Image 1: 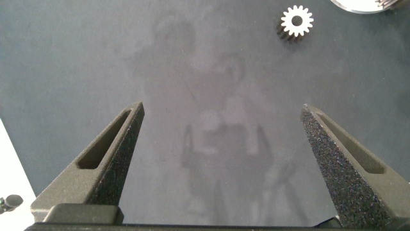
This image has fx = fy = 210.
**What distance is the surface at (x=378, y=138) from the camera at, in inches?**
~11.6 in

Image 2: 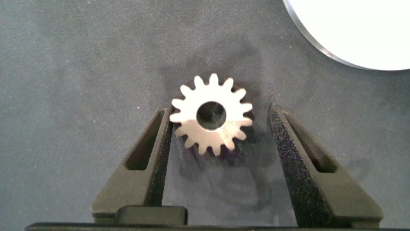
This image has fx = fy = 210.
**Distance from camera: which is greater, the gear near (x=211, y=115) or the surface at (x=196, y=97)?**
The gear near (x=211, y=115)

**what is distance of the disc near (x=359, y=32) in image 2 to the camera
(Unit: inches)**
~4.5 in

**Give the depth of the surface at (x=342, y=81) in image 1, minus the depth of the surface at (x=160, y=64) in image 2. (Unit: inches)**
6.8 in

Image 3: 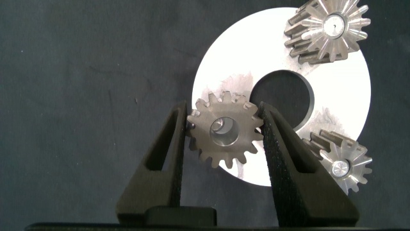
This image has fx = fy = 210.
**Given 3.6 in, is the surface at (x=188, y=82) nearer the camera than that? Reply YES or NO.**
NO

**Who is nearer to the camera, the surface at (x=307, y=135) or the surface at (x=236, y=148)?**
The surface at (x=236, y=148)

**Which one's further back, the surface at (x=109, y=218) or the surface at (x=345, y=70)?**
The surface at (x=109, y=218)

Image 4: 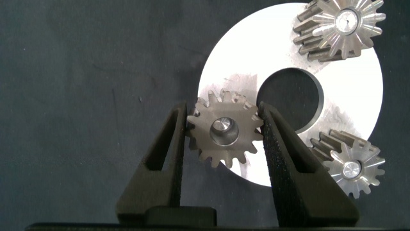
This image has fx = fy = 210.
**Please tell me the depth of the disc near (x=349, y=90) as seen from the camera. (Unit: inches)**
~6.0 in

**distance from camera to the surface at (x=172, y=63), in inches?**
~6.2 in

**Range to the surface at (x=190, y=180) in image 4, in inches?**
~6.9 in

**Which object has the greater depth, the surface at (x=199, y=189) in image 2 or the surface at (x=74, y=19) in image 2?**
The surface at (x=199, y=189) in image 2

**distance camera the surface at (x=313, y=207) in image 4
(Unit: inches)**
~2.5 in

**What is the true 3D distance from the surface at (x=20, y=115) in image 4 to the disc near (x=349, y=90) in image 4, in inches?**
~10.0 in

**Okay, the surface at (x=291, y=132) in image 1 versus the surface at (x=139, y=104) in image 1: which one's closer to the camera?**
The surface at (x=139, y=104) in image 1

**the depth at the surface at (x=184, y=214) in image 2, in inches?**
~2.4 in

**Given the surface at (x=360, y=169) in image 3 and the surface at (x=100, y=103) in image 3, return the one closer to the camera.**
The surface at (x=360, y=169) in image 3

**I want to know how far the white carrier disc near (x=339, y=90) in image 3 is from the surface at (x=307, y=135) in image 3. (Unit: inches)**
~1.6 in

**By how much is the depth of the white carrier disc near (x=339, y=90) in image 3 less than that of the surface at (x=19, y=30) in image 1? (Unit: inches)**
7.0 in

